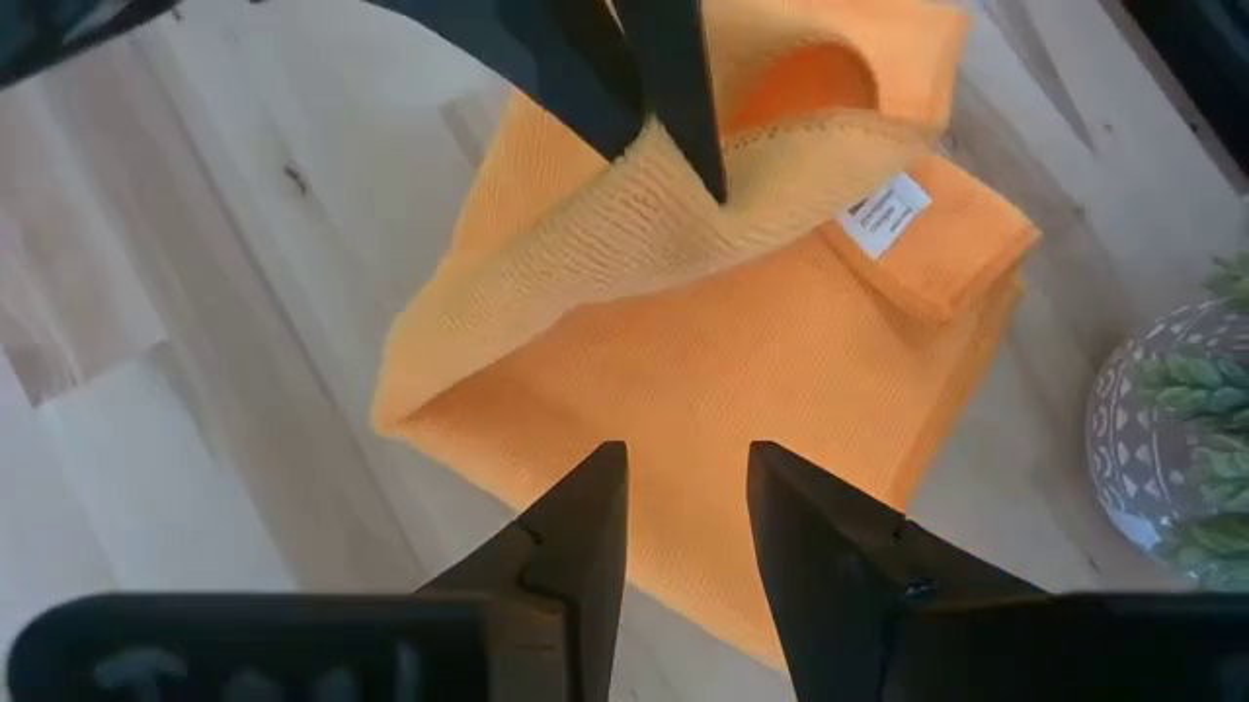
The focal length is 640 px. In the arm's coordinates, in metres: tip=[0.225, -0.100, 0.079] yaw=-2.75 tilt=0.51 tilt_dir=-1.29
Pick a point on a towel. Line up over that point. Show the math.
Towel: pixel (684, 332)
Where the gripper would land: (644, 458)
Error right in the picture ~ 0.012 m
Error up in the picture ~ 0.040 m
Picture right, in the arm's axes = (cos(yaw), sin(yaw)) = (cos(-2.75), sin(-2.75)) = (-0.924, -0.382)
Picture up, in the arm's axes = (-sin(yaw), cos(yaw)) = (0.382, -0.924)
Move = error right * picture right + error up * picture up = 0.012 * (-0.924, -0.382) + 0.040 * (0.382, -0.924) = (0.004, -0.042) m
Goal = tip + move = (0.225, -0.100) + (0.004, -0.042) = (0.229, -0.142) m
Length of the move = sqrt(0.004**2 + (-0.042)**2) = 0.042 m
Lined up to begin with (within 0.02 m)? 0.042 >= 0.02, so no
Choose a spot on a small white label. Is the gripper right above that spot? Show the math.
Small white label: pixel (888, 211)
Where the gripper would land: (644, 458)
Error right in the picture ~ 0.078 m
Error up in the picture ~ 0.078 m
Picture right, in the arm's axes = (cos(yaw), sin(yaw)) = (cos(-2.75), sin(-2.75)) = (-0.924, -0.382)
Picture up, in the arm's axes = (-sin(yaw), cos(yaw)) = (0.382, -0.924)
Move = error right * picture right + error up * picture up = 0.078 * (-0.924, -0.382) + 0.078 * (0.382, -0.924) = (-0.042, -0.102) m
Goal = tip + move = (0.225, -0.100) + (-0.042, -0.102) = (0.183, -0.202) m
Length of the move = sqrt((-0.042)**2 + (-0.102)**2) = 0.110 m
Lined up (within 0.02 m)? 0.110 >= 0.02, so no
